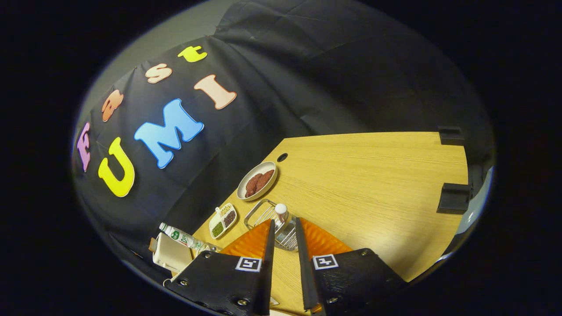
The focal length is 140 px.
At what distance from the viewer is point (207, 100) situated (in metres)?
0.670

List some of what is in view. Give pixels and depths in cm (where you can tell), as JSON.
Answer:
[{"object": "round pale plate", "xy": [246, 189], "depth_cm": 51.9}, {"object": "small white-capped bottle", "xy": [281, 212]}, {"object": "small white divided dish", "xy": [223, 220], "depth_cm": 44.3}, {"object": "wire basket", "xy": [263, 213]}, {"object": "wooden table", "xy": [373, 184], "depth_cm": 23.3}, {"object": "cream box", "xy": [169, 254]}]

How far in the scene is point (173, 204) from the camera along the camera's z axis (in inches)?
22.39

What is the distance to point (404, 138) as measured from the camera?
24.7 centimetres

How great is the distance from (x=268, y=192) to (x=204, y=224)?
429 mm

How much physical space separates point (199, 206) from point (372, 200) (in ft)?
2.564

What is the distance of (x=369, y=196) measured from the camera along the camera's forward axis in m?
0.221

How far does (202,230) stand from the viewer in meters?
0.526

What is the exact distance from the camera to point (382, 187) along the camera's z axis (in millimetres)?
213

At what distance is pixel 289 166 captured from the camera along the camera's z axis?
0.507 metres

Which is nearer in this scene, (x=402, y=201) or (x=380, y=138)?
(x=402, y=201)

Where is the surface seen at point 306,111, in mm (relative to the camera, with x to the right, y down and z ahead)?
(134, -368, 821)

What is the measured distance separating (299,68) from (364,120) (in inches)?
18.47

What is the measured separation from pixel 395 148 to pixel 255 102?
821 millimetres

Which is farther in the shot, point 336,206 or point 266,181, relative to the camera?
point 266,181

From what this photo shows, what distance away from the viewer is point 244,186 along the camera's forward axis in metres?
0.554

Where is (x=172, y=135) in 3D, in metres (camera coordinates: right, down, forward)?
(-0.597, -0.172, 0.576)

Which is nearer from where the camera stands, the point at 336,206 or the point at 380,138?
the point at 336,206
